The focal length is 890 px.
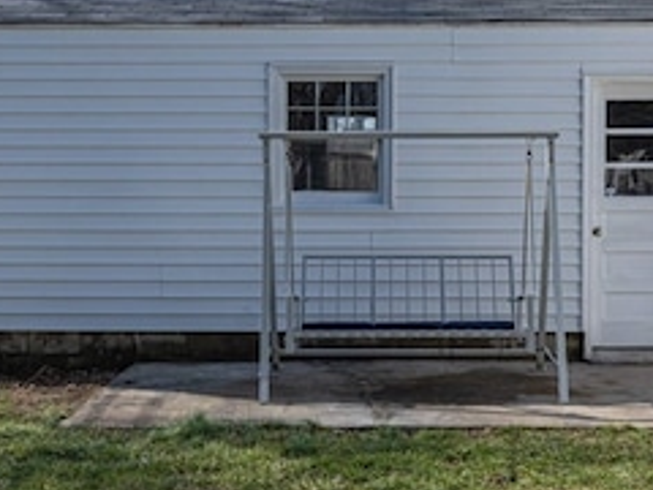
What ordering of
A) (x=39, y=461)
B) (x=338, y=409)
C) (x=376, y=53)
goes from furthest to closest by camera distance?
(x=376, y=53) → (x=338, y=409) → (x=39, y=461)

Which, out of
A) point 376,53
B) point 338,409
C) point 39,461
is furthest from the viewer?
point 376,53

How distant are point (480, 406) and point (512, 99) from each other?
2.58 meters

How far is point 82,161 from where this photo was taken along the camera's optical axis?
7.22 meters

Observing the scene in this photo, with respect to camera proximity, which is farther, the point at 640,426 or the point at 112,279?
the point at 112,279

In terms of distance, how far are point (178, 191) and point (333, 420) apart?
2.58 metres

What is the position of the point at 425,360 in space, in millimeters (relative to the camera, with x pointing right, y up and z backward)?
(812, -920, -7226)

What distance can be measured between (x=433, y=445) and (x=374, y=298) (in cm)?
230

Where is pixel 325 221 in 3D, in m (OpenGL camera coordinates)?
(0.00, 0.20, -7.19)

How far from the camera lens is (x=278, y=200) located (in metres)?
7.21

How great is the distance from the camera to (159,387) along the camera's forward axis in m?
6.43

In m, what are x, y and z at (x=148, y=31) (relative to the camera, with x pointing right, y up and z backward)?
(-1.42, 1.72, -7.10)

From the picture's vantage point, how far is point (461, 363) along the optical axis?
23.2ft

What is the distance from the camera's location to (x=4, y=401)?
629cm

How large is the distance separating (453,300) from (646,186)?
1.83m

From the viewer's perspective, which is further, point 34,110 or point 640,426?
point 34,110

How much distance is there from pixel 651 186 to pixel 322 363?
3.03 meters

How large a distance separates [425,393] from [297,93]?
267 centimetres

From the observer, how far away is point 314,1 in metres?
7.44

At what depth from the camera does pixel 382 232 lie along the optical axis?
282 inches

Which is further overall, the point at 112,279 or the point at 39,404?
the point at 112,279

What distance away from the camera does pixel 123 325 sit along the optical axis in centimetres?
730

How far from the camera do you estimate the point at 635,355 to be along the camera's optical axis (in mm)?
7090
